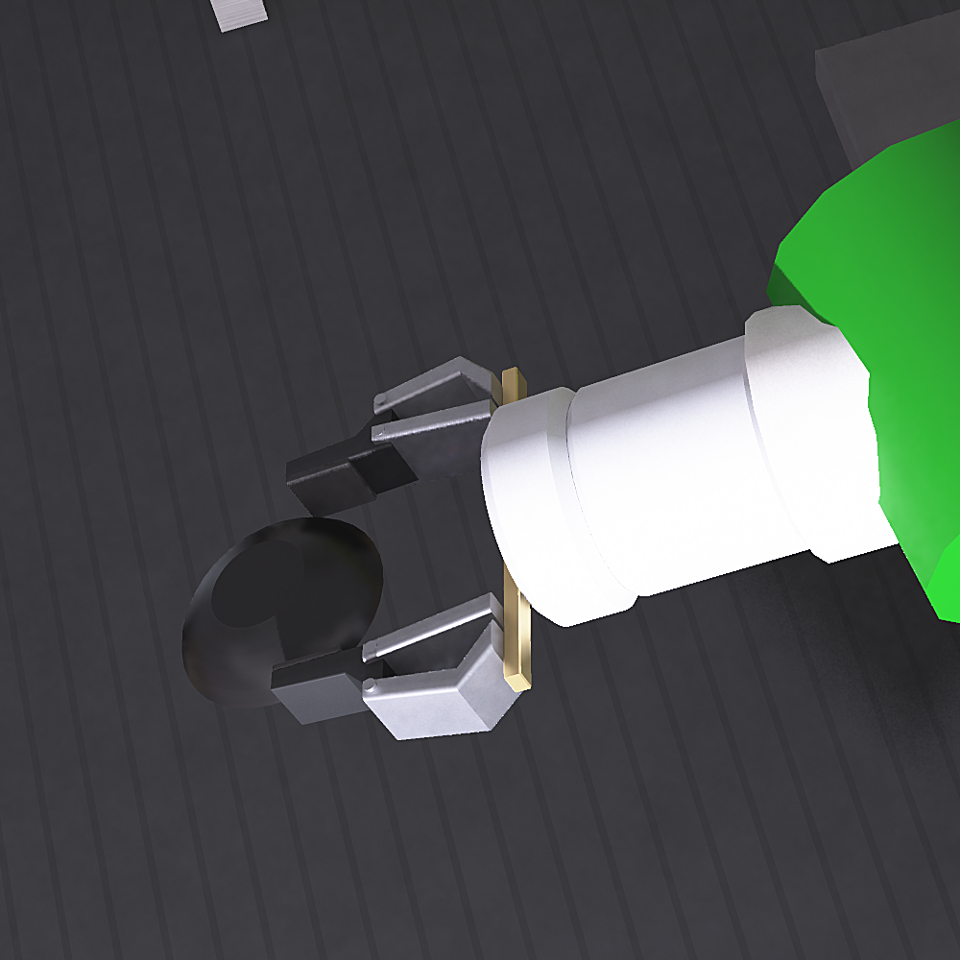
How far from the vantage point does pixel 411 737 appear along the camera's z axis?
2.651 ft

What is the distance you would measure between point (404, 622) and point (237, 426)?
237mm

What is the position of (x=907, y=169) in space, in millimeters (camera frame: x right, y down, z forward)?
(129, -94, 753)

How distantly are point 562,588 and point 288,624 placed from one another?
0.331ft

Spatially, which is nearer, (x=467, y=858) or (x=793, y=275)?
(x=793, y=275)

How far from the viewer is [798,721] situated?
188.2 cm

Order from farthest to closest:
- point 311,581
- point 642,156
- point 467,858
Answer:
point 642,156
point 467,858
point 311,581

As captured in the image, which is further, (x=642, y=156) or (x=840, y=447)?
(x=642, y=156)

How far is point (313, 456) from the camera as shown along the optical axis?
2.883 ft

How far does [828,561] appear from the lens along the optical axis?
0.79 metres

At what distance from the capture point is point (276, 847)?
189.2 cm

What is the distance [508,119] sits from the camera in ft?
7.17

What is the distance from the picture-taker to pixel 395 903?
6.094 feet

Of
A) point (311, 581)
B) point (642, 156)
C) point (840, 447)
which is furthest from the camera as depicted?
point (642, 156)

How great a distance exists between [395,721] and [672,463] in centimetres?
12.3

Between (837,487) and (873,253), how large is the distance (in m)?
0.07

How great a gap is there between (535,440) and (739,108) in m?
1.41

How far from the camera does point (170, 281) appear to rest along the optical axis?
2154 mm

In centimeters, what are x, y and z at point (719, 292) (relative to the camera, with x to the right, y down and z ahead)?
(19.9, -15.6, 207.2)

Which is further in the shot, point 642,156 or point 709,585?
point 642,156

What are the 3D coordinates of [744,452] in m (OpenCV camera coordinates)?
(0.081, -0.008, 0.768)

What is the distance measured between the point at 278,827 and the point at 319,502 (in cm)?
105.1

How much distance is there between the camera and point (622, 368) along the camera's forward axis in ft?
6.73
